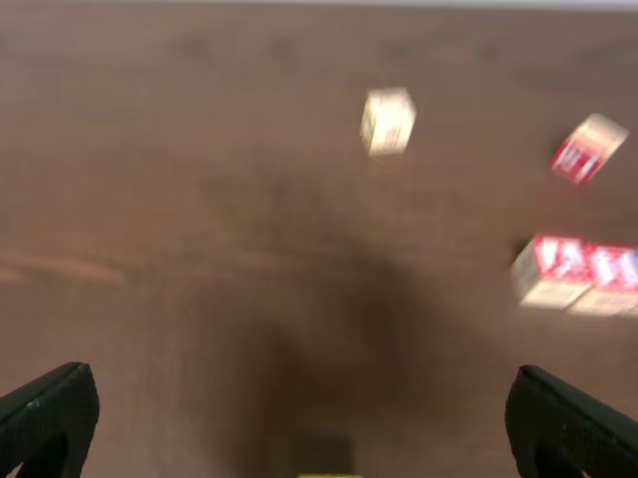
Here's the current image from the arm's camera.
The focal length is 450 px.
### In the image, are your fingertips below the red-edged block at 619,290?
Yes.

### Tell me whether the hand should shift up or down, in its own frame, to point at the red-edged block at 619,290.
Go down.

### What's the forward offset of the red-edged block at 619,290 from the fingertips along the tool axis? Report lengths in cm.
I'd say 14.2cm.

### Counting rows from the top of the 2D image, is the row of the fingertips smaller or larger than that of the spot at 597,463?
The row number is smaller for the fingertips.

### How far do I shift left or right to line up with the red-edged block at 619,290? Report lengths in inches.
Just about 7.2in to the right.

